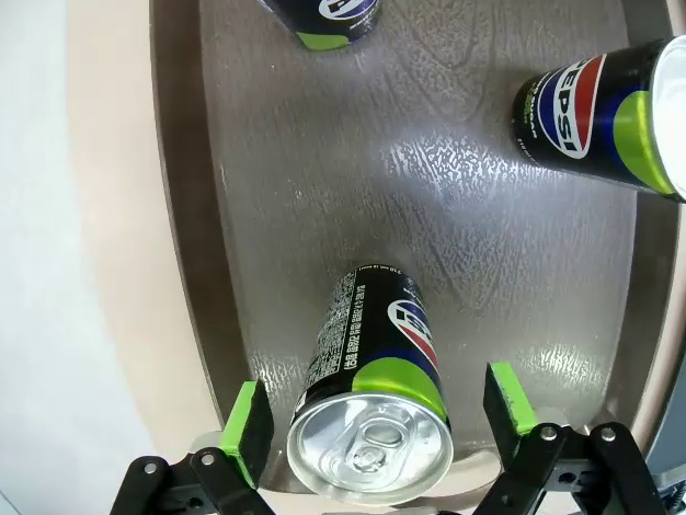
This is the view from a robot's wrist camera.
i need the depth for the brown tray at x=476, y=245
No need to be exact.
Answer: I'd estimate 21 cm.
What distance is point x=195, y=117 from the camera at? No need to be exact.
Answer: The depth is 20 cm.
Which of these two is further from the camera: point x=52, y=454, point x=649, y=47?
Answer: My answer is point x=52, y=454.
